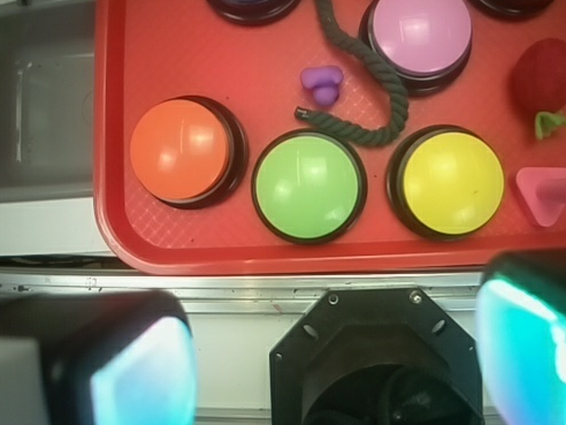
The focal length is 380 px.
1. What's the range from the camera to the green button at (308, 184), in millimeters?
259
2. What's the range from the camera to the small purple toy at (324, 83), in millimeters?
275
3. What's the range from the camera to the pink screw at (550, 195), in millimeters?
275
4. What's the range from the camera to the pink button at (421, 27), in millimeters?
266
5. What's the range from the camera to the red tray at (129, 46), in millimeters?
301
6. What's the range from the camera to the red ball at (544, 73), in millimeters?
260
